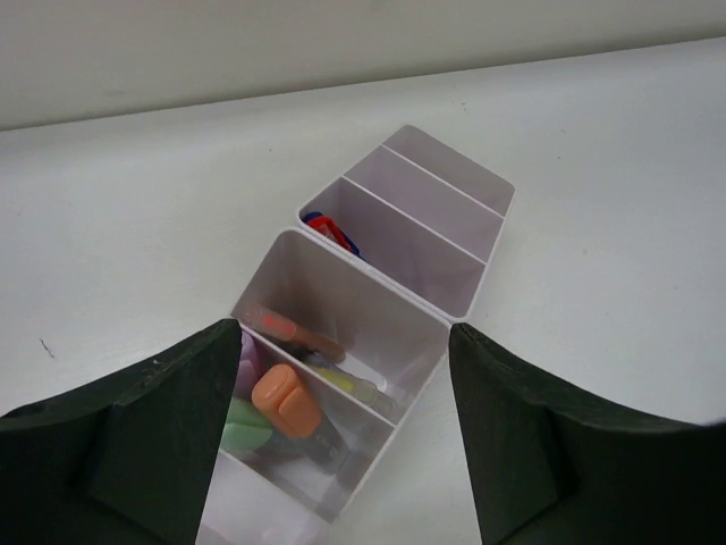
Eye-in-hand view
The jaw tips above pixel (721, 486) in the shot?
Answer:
yes
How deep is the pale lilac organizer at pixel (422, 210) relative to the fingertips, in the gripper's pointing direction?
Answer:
roughly 13.6 cm
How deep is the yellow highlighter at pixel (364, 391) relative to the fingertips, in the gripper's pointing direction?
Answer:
roughly 1.1 cm
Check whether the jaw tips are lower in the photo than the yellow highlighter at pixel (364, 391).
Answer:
no
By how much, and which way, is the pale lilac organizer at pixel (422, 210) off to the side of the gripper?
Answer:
4.6 cm right
